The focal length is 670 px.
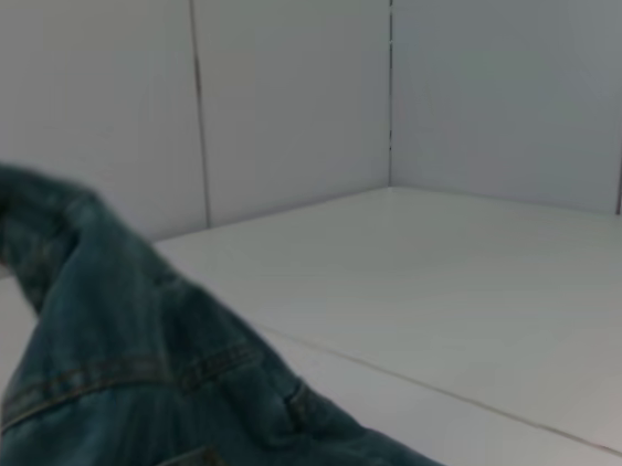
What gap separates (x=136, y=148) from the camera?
81.2 cm

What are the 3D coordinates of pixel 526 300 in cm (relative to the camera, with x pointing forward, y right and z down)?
(60.4, 19.6, 6.2)

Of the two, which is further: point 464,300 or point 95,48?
point 95,48

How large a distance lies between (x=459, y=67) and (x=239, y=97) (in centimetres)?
34.9

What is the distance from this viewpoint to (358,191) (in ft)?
3.62

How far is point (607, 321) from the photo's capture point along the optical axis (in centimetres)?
55.2

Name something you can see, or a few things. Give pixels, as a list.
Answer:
- shorts (137, 390)

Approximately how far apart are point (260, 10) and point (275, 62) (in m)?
0.07

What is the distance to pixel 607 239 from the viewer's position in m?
0.81

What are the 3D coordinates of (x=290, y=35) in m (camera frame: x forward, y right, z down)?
(0.950, -0.029, -0.276)

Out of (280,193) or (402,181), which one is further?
(402,181)

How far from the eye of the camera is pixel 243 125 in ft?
3.01

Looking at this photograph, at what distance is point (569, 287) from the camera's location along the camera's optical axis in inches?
25.18

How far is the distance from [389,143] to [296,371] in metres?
0.72

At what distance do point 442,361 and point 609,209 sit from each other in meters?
0.54

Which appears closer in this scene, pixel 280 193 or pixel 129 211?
pixel 129 211

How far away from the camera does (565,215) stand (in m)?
0.93

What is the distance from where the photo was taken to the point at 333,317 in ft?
1.89
